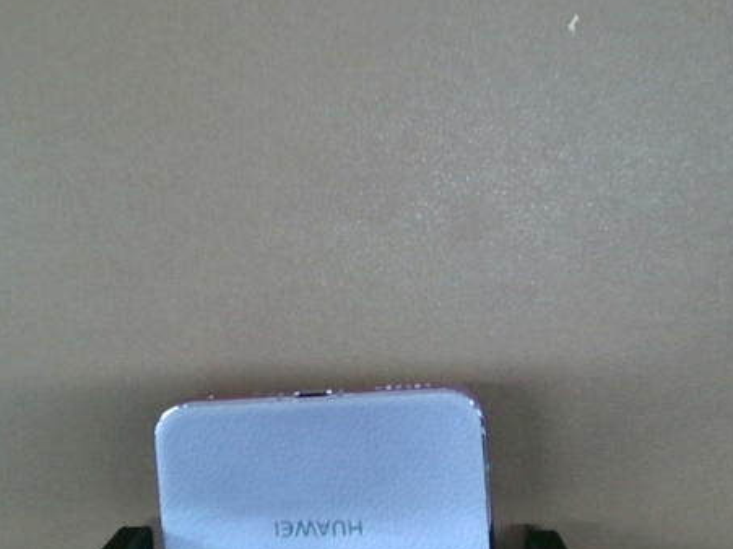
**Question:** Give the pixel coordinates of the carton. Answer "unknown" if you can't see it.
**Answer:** unknown

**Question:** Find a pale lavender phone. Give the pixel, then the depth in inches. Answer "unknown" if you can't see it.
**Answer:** 327,512, 5.2 inches

